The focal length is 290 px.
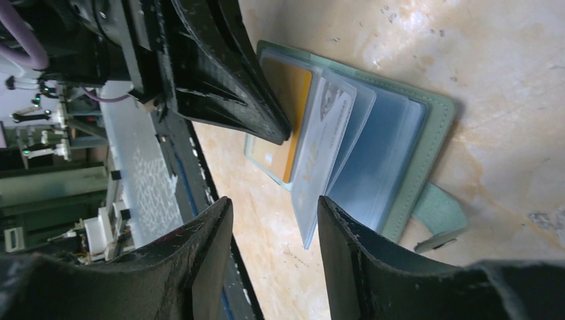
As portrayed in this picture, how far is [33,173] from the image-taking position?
4923mm

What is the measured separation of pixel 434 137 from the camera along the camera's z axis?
0.138m

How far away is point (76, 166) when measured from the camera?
529.1 cm

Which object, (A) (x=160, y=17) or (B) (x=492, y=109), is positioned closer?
(B) (x=492, y=109)

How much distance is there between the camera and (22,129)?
9.034ft

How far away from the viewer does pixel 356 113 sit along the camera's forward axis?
0.159 meters

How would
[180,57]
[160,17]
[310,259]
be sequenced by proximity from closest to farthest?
[160,17] → [180,57] → [310,259]

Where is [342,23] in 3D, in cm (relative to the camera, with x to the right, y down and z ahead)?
(3.6, -8.4, 17.3)

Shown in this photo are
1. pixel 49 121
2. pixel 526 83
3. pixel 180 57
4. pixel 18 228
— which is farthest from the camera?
pixel 18 228

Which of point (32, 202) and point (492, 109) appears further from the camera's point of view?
point (32, 202)

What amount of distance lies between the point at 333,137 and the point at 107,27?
158 mm

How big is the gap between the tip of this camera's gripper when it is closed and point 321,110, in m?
0.063

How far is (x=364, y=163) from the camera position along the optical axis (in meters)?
0.163

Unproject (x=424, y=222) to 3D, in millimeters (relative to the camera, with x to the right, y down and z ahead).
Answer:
(75, 32, 151)

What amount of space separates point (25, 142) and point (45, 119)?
0.595m

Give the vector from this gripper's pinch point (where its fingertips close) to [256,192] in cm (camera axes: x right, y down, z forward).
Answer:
(-2.2, 0.9, 13.0)

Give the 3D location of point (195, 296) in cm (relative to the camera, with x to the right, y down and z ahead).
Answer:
(-2.5, 3.8, 8.1)

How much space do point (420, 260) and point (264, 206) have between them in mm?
205

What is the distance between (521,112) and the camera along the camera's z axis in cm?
11.3

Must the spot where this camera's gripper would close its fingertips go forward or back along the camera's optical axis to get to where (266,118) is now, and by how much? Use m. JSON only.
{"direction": "forward", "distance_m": 0.040}

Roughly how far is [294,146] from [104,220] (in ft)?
3.328

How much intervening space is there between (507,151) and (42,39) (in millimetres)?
306

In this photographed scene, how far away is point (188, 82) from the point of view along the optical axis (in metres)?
0.193

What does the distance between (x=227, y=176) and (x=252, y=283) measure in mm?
120

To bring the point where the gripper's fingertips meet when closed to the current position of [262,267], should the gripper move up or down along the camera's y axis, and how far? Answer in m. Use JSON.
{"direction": "down", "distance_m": 0.086}

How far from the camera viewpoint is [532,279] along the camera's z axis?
32mm

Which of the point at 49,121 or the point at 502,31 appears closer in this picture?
the point at 502,31
